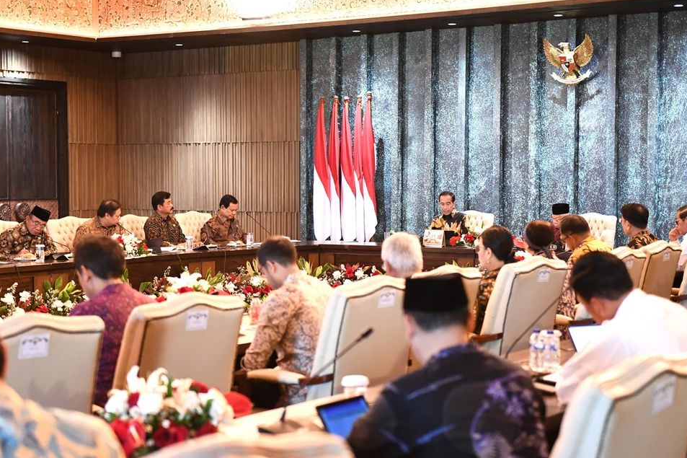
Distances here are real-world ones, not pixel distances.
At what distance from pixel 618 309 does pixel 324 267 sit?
172 inches

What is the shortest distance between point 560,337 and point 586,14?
6.36m

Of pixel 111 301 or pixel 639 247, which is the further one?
pixel 639 247

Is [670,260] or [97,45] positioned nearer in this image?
[670,260]

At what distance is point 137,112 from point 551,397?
37.0 feet

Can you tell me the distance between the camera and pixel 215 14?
12.1 metres

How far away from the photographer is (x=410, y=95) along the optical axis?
11.8 m

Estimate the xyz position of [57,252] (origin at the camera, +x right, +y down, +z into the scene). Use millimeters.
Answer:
(-2807, 233, 9359)

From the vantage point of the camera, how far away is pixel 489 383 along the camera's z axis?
219 cm

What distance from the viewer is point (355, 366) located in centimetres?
430

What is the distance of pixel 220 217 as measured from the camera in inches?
432

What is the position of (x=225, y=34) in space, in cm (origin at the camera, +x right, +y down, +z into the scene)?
(-148, -244, 1194)

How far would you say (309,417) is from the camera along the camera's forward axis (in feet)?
9.92

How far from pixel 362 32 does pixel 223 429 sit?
9475mm

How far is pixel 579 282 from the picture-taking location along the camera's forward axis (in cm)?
343

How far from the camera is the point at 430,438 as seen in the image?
84.0 inches

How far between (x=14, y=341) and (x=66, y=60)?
1056cm

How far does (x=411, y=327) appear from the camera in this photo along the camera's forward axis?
240 cm

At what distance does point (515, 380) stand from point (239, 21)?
10331mm

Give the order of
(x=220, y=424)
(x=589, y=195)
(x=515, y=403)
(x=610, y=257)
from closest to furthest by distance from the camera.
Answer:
1. (x=515, y=403)
2. (x=220, y=424)
3. (x=610, y=257)
4. (x=589, y=195)

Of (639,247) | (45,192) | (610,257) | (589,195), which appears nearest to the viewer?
(610,257)

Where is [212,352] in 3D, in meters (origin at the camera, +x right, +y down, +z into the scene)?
(-0.56, 0.52, 4.04)

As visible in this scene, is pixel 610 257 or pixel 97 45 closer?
pixel 610 257
